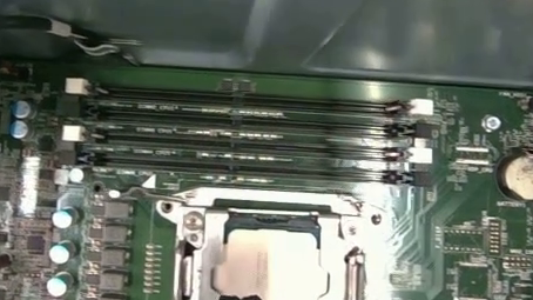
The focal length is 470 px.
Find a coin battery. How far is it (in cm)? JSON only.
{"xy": [524, 175], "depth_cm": 20.6}
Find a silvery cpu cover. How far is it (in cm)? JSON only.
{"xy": [350, 279], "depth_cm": 20.1}
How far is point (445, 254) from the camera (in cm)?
20.8
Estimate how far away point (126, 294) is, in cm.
20.6
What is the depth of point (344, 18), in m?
0.139
